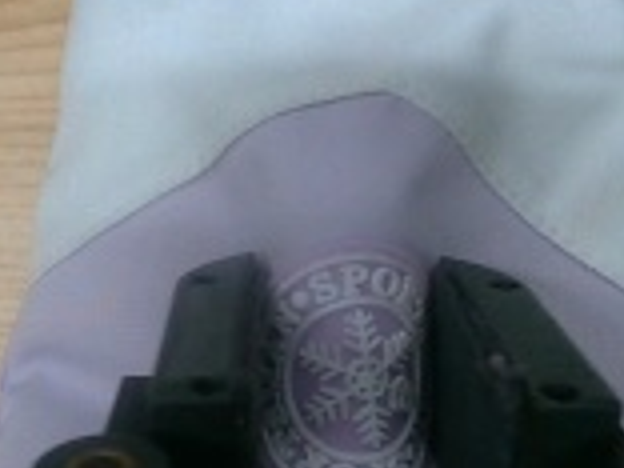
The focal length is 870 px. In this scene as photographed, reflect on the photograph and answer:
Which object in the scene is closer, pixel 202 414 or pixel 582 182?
pixel 202 414

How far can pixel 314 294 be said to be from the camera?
0.10 meters

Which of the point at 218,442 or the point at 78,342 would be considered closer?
the point at 218,442

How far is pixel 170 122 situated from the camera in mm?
122

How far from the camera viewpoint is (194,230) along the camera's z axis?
4.43 inches

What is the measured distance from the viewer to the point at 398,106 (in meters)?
0.12

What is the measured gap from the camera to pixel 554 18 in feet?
0.41

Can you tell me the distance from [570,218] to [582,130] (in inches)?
0.49

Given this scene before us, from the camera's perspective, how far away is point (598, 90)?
0.12 m

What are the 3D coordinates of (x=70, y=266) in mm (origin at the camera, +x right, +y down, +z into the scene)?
(-32, 4, 115)

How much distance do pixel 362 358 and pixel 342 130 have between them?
0.104 feet

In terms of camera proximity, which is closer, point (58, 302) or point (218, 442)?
point (218, 442)

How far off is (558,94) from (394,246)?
0.03 meters

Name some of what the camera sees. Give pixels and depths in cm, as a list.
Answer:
- round snowflake badge (346,390): 9.4 cm

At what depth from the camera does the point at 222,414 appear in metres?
0.07

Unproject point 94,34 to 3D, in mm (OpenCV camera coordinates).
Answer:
(-34, -31, 134)

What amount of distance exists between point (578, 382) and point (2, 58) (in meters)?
0.13

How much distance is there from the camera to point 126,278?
0.11 m
